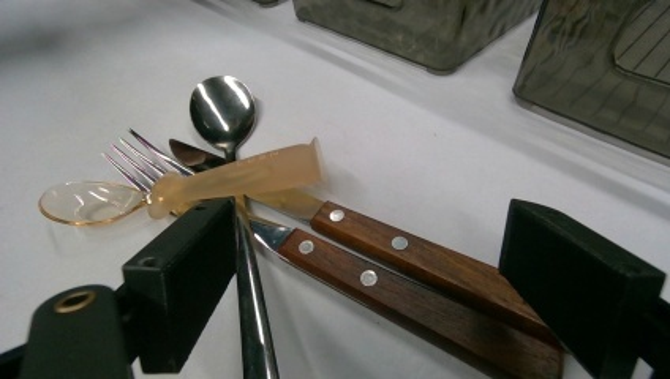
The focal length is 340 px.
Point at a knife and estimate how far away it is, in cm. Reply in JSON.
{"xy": [503, 351], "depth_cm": 9.9}
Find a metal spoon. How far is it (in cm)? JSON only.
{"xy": [222, 98], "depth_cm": 19.6}
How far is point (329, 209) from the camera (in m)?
0.141
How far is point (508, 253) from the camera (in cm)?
9.0
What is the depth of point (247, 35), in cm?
27.2
